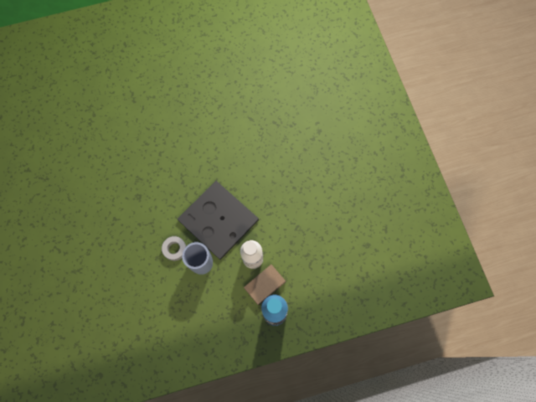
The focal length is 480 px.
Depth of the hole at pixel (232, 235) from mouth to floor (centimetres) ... 0.9 centimeters
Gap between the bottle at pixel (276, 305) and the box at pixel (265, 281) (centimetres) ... 1.2 centimeters
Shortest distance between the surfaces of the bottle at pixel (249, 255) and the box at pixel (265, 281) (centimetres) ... 1.8 centimeters
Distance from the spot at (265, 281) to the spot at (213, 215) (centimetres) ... 21.3 centimeters
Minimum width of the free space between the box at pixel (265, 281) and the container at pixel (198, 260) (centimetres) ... 9.4 centimeters
